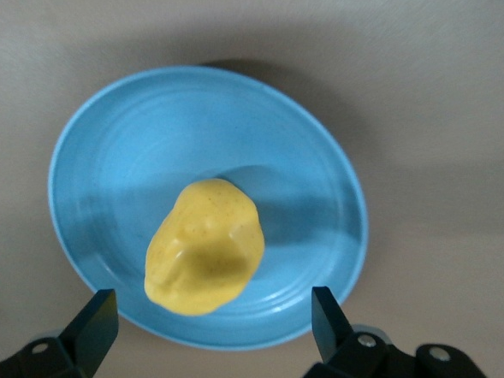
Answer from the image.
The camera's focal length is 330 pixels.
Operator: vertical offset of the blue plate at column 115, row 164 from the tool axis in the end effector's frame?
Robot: Up by 59mm
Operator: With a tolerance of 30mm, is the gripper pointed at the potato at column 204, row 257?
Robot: Yes
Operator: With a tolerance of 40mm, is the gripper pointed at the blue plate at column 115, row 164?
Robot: No
